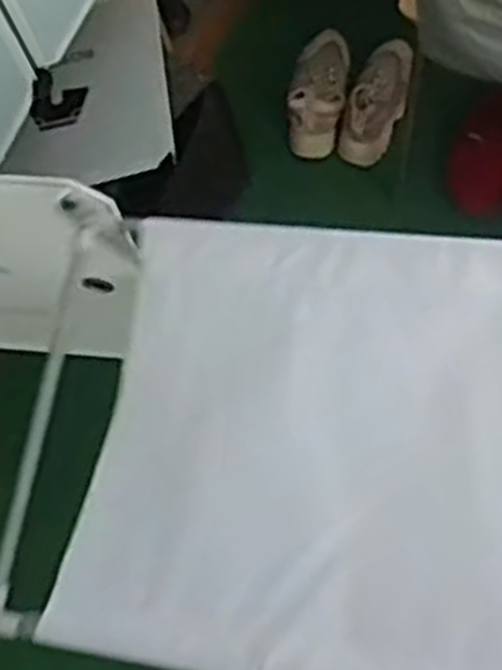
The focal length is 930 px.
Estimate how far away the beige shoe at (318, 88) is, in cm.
170.2
